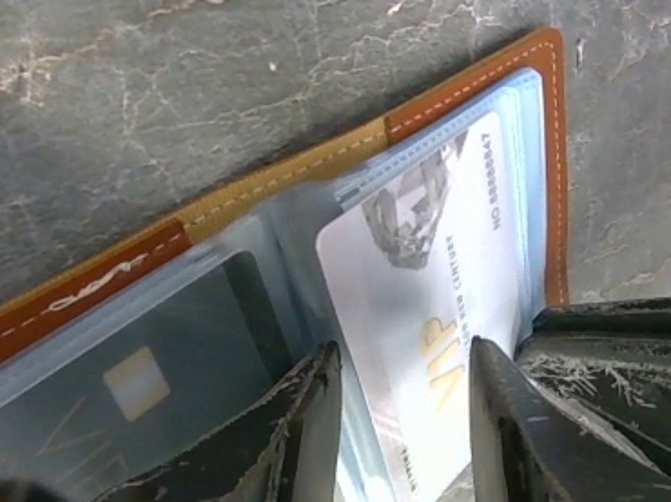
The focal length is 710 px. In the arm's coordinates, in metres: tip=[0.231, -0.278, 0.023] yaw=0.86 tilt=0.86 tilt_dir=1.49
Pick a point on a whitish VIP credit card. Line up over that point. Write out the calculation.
Whitish VIP credit card: at (423, 263)
Spot straight below the gripper: (391, 358)
Gap right in the picture ≈ 0.009 m
Gap up in the picture ≈ 0.020 m
Picture right, in the arm's axes = (cos(yaw), sin(yaw)) = (cos(0.86), sin(0.86)) = (0.652, 0.758)
Picture up, in the arm's axes = (-sin(yaw), cos(yaw)) = (-0.758, 0.652)
Move = gap right · picture right + gap up · picture up = 0.009 · (0.652, 0.758) + 0.020 · (-0.758, 0.652) = (-0.009, 0.020) m
Goal = tip + move = (0.231, -0.278) + (-0.009, 0.020) = (0.222, -0.258) m
Distance to move = √((-0.009)² + 0.020²) = 0.022 m
Already lined up (within 0.02 m)? 0.022 ≥ 0.02, so no
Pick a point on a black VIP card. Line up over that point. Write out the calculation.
Black VIP card: at (176, 372)
Spot straight below the gripper: (391, 358)
Gap right in the picture ≈ -0.043 m
Gap up in the picture ≈ 0.012 m
Picture right, in the arm's axes = (cos(yaw), sin(yaw)) = (cos(0.86), sin(0.86)) = (0.652, 0.758)
Picture up, in the arm's axes = (-sin(yaw), cos(yaw)) = (-0.758, 0.652)
Move = gap right · picture right + gap up · picture up = -0.043 · (0.652, 0.758) + 0.012 · (-0.758, 0.652) = (-0.037, -0.025) m
Goal = tip + move = (0.231, -0.278) + (-0.037, -0.025) = (0.194, -0.303) m
Distance to move = √((-0.037)² + (-0.025)²) = 0.045 m
Already lined up (within 0.02 m)? 0.045 ≥ 0.02, so no
